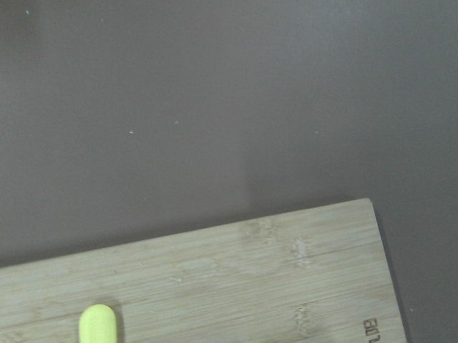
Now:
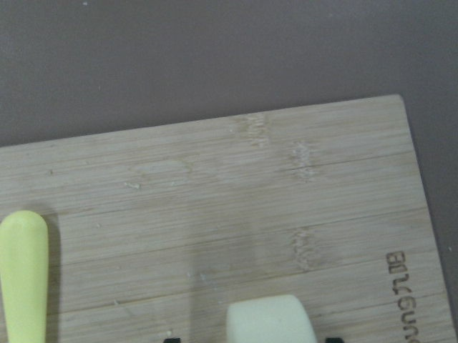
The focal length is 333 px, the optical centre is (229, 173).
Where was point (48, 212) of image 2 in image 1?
[114, 303]
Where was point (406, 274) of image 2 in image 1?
[378, 335]
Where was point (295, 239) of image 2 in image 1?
[296, 314]
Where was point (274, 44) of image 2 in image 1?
[274, 157]
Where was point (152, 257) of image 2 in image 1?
[193, 333]
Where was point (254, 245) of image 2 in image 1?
[267, 320]
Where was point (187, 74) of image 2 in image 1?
[210, 184]
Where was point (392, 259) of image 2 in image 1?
[368, 324]
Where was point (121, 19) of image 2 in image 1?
[157, 142]
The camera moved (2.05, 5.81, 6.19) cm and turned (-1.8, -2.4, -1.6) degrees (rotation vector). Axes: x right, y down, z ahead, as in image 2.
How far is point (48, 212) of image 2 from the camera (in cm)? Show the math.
In image 1: (114, 303)
Lens distortion: small
Corrected for the turn = (114, 303) rotated by (1.8, 2.4, 1.6) degrees = (127, 286)
Disparity in x = 127 - 48 = 79 px
Pixels from centre = 127 - 229 = -102 px
Depth = (focal length * move right - pixels from centre * move ahead) / disparity = (333 * 2.05 - (-102) * 6.19) / 79 = (682.65 - (-631.38)) / 79 = 1314.03 / 79 = 16.6 cm
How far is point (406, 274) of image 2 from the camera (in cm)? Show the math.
In image 1: (378, 335)
Lens distortion: small
Corrected for the turn = (378, 335) rotated by (1.8, 2.4, 1.6) degrees = (388, 330)
Disparity in y = 330 - 274 = 56 px
Pixels from centre = 330 - 173 = 157 px
Depth = (focal length * move down - pixels from centre * move ahead) / disparity = (333 * 5.81 - 157 * 6.19) / 56 = (1934.73 - 971.83) / 56 = 962.9 / 56 = 17.2 cm
